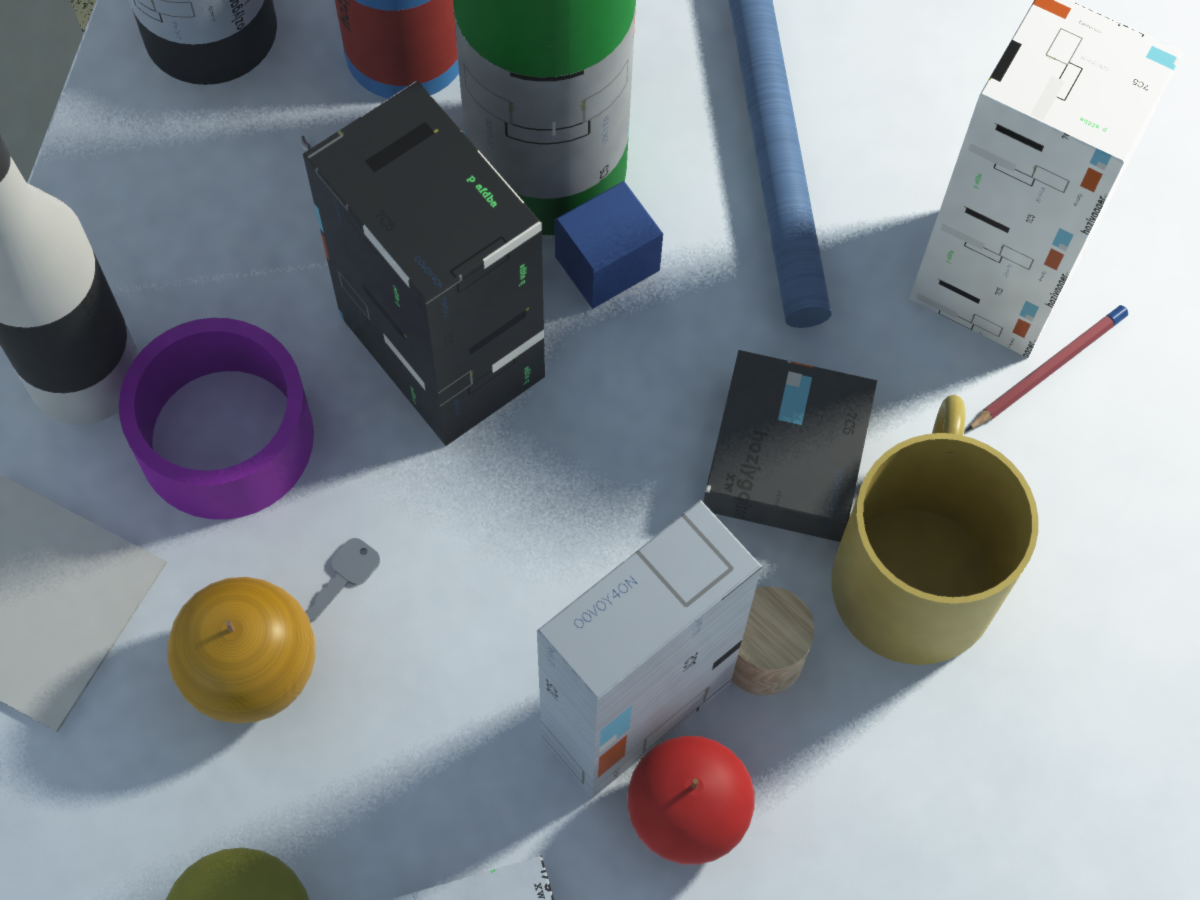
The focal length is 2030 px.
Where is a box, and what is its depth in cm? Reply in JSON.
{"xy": [1039, 168], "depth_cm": 92.9}
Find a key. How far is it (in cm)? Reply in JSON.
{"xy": [346, 572], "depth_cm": 102.5}
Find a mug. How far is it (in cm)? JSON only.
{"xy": [933, 543], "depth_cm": 103.4}
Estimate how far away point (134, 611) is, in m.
1.016
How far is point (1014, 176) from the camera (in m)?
0.945
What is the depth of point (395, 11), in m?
1.056
